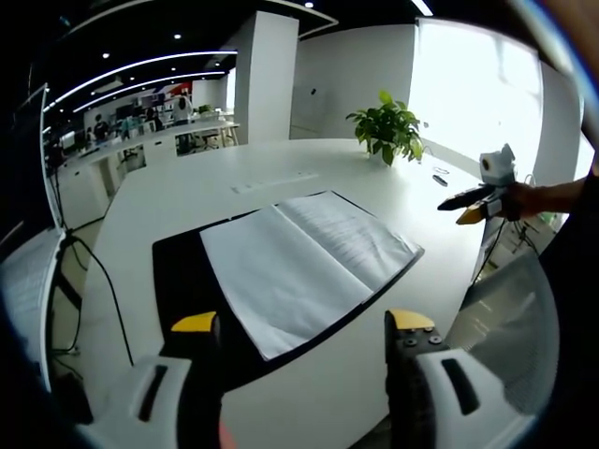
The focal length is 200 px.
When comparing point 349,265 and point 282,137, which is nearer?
point 349,265

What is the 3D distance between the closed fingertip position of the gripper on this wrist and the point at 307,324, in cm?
13.5

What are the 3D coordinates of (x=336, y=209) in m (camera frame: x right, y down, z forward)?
(0.083, -0.037, 0.473)

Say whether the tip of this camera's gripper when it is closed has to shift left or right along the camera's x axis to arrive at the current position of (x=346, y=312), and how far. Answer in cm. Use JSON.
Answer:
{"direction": "right", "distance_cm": 5.7}

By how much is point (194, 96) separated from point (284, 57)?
491.4 centimetres

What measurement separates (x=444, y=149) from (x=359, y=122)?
1.665 m

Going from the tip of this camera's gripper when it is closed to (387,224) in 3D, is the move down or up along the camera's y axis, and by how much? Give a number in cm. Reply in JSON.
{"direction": "up", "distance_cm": 5.9}

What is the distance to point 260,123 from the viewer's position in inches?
102.99

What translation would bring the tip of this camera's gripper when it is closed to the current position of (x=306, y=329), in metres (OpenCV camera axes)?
(0.002, 0.074, 0.109)

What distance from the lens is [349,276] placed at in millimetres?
298

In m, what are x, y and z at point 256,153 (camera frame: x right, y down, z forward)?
(-0.215, -0.334, 0.879)

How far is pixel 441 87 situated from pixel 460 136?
0.650 meters

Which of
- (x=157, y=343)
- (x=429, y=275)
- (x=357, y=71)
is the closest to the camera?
(x=157, y=343)

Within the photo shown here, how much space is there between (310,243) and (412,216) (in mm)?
328

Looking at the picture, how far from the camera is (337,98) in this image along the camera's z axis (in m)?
2.652

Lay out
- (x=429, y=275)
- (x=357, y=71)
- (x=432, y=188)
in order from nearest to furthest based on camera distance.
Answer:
(x=429, y=275)
(x=432, y=188)
(x=357, y=71)

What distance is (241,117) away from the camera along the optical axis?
2579 mm

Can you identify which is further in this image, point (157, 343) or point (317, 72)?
point (317, 72)

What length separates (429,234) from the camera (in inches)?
16.82

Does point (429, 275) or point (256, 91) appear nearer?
point (429, 275)

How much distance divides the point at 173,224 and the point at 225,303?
0.852 ft

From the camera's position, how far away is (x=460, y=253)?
1.202 ft

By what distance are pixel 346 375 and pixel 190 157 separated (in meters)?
1.036

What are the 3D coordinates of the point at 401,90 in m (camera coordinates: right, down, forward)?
(1.294, -1.759, 1.907)

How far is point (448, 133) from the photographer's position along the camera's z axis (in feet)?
5.526

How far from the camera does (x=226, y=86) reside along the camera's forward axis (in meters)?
5.295

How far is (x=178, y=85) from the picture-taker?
14.929 ft
